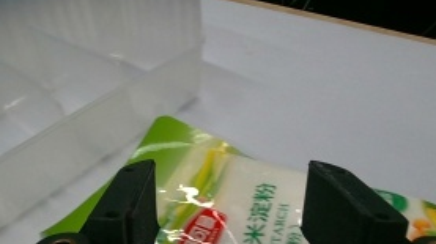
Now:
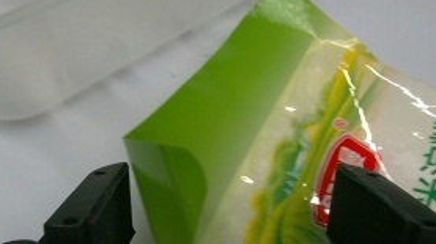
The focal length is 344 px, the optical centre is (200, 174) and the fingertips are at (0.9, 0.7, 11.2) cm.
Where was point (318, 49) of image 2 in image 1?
[192, 154]
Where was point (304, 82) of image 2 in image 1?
[178, 177]
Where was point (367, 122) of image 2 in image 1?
[219, 195]
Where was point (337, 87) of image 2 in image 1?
[201, 176]
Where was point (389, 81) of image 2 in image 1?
[233, 165]
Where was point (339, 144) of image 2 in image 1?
[199, 213]
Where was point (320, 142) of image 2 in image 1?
[184, 215]
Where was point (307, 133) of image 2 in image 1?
[175, 210]
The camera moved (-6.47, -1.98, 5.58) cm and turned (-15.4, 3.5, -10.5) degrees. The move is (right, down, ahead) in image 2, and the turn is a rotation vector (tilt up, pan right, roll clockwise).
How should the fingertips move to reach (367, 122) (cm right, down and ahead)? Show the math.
Same point in image 1: (219, 195)
Lens distortion: small
Without the rotation = (219, 195) rotated by (15.4, -3.5, 10.5) degrees = (203, 103)
Parallax in x = 203 − 367 = -164 px
Pixels from centre = 203 − 200 = 3 px
Depth = (focal length × move right − pixels from centre × move ahead) ÷ parallax = (344 × (-6.47) − 3 × 5.58) ÷ (-164) = (-2225.68 − 16.74) ÷ (-164) = -2242.42 ÷ (-164) = 13.7 cm
Right of the camera = (x − centre x) × depth ÷ focal length = (367 − 200) × 13.7 ÷ 344 = 6.7 cm
Down from the camera = (y − centre y) × depth ÷ focal length = (122 − 174) × 13.7 ÷ 344 = -2.1 cm
From the fingertips = (right, down, depth) − fingertips = (6.7, -2.1, 13.7) − (0.9, 0.7, 11.2) = (5.8, -2.8, 2.5) cm
Between the fingers? no
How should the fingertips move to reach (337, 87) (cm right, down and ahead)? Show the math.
Same point in image 1: (201, 176)
Lens distortion: small
Without the rotation = (201, 176) rotated by (15.4, -3.5, 10.5) degrees = (188, 80)
Parallax in x = 188 − 337 = -149 px
Pixels from centre = 188 − 200 = -12 px
Depth = (focal length × move right − pixels from centre × move ahead) ÷ parallax = (344 × (-6.47) − (-12) × 5.58) ÷ (-149) = (-2225.68 − (-66.96)) ÷ (-149) = -2158.72 ÷ (-149) = 14.5 cm
Right of the camera = (x − centre x) × depth ÷ focal length = (337 − 200) × 14.5 ÷ 344 = 5.8 cm
Down from the camera = (y − centre y) × depth ÷ focal length = (87 − 174) × 14.5 ÷ 344 = -3.7 cm
From the fingertips = (right, down, depth) − fingertips = (5.8, -3.7, 14.5) − (0.9, 0.7, 11.2) = (4.9, -4.4, 3.3) cm
Between the fingers? no
